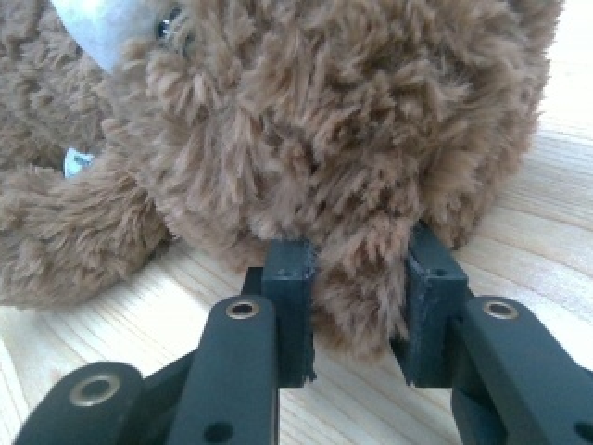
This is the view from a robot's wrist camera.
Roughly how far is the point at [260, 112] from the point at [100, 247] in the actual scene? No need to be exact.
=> 112 millimeters
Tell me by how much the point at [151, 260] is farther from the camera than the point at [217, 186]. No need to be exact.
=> 96 millimeters
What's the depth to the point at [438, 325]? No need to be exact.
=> 74 millimeters
